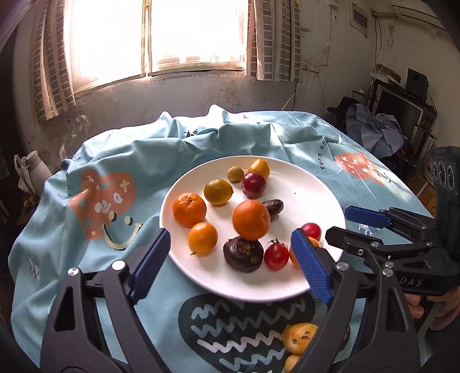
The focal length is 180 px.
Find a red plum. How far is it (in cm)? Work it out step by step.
Pixel: (254, 185)
Edge pixels: (241, 181), (263, 190)
Size in the image = sqrt((263 - 241)**2 + (190 - 181)**2) = 24 px
Actual size ~ 3.7 cm
Distance = focal length * actual size / size in the image = 180 * 3.7 / 24 = 27.8 cm
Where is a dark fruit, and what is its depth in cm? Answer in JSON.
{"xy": [243, 254], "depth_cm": 17.4}
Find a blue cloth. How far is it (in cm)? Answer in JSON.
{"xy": [138, 161], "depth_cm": 27.7}
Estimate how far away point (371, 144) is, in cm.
75.0
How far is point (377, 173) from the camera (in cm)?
32.7
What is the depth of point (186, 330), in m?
0.126
